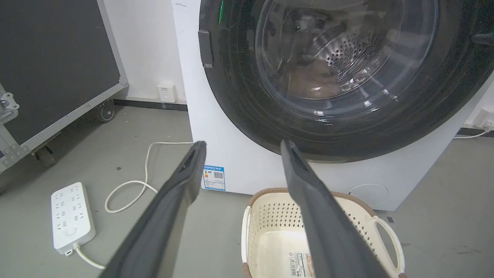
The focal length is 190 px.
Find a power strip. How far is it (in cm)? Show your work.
Position in the image: (74, 231)
Edge pixels: (52, 224), (91, 214)
Size in pixels = √((91 - 52)² + (224 - 214)²) = 40 px
Actual size ≈ 11.3 cm
Distance from the camera = focal length × actual size / size in pixels = 190 × 11.3 / 40 = 53.7 cm
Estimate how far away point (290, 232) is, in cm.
54.0
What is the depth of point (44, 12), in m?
0.610
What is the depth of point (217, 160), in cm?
54.1
